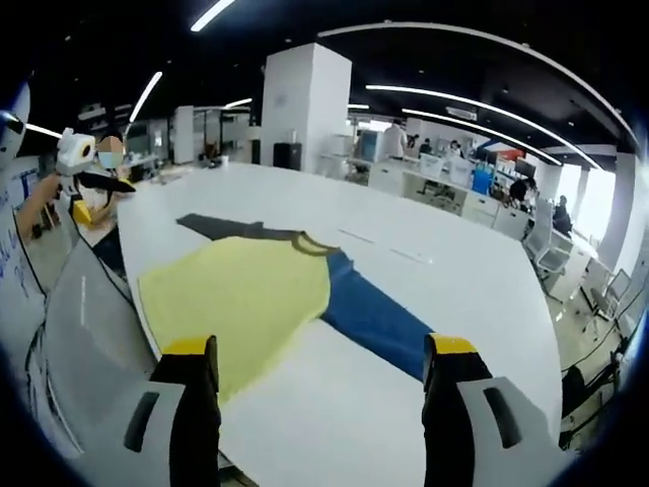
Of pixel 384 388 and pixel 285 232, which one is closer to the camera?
pixel 384 388

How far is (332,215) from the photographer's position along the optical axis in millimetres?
753

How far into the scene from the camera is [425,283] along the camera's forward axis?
441 mm

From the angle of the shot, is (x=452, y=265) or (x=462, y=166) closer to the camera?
(x=452, y=265)

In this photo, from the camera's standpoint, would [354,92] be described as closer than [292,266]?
No

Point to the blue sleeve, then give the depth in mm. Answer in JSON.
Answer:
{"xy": [370, 315], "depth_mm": 354}

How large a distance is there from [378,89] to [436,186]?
2933 mm

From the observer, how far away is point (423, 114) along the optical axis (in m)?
4.824

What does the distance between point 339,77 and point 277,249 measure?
3.452 meters

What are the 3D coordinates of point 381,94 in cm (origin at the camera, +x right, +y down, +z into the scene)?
(169.4, -413.3, 470.4)

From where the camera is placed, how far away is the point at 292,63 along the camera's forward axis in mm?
2359

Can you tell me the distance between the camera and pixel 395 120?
5.413m

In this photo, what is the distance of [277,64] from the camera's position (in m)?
2.493

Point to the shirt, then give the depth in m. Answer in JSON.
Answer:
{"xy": [238, 294], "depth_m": 0.372}

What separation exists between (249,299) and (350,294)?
186 mm

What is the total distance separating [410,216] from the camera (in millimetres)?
822

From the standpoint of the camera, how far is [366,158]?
243.9cm

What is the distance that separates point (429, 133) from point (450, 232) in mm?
5932

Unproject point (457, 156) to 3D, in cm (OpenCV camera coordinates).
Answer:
(152.2, -97.3, 188.0)
